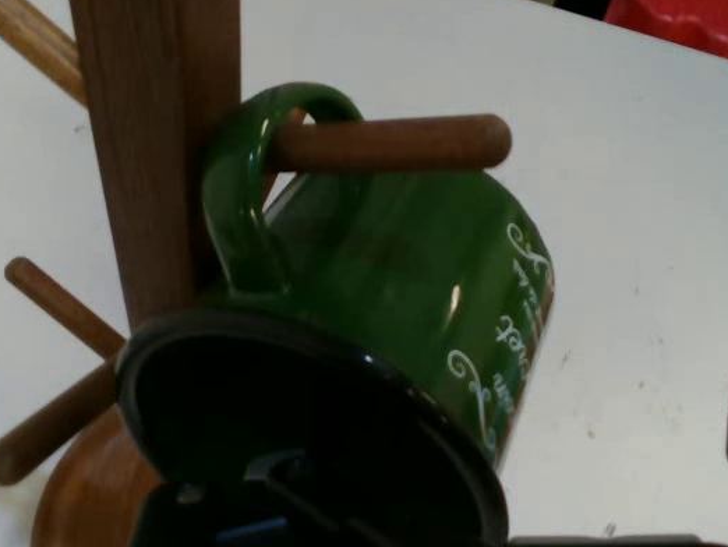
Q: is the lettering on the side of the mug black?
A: No, the lettering on the mug is white.
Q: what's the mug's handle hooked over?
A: a wooden peg on the stand
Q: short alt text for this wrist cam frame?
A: Green mug hanging on a wooden mug rack
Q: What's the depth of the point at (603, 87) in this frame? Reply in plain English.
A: Around 0.619 m.
